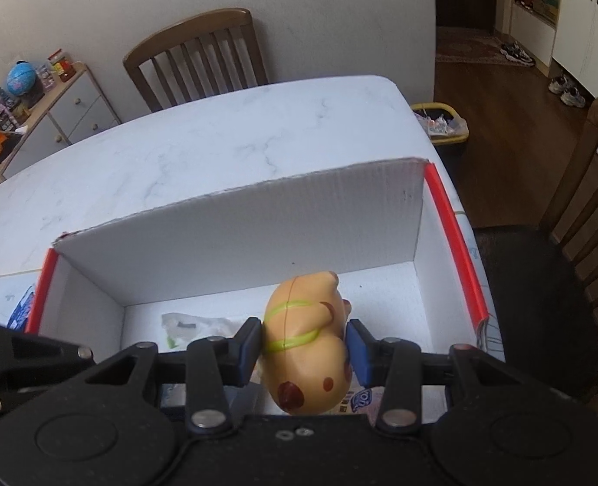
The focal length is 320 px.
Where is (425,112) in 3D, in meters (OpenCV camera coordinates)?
(0.477, -0.497, 1.093)

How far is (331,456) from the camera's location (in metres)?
0.04

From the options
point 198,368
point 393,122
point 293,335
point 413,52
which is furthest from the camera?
point 413,52

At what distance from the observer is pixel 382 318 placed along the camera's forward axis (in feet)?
0.76

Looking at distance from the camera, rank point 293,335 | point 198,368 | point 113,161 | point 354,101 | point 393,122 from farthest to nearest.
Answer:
point 113,161 > point 354,101 > point 393,122 > point 293,335 > point 198,368

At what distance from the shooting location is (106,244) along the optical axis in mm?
205

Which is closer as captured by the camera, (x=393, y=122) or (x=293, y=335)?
(x=293, y=335)

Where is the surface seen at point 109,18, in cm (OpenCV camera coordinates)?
(-66.6, -78.7, 77.8)

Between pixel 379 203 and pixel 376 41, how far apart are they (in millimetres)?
1015

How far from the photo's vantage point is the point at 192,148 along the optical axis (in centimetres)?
40.5

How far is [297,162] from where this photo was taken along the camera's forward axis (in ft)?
1.13

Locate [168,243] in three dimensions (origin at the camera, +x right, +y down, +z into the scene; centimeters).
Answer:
(-9.0, 0.0, 21.2)

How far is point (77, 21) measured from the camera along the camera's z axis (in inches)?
29.65

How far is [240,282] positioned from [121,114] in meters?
1.27

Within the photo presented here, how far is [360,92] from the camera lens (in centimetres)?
40.2

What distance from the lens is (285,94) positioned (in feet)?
1.42

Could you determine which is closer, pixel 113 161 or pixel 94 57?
pixel 113 161

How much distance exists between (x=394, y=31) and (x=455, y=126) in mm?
396

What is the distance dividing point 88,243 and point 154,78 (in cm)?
99.9

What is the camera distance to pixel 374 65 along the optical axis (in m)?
1.01

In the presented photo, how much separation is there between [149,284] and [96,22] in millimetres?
1146

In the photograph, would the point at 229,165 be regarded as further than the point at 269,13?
No

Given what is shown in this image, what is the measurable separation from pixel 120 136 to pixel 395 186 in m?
0.50
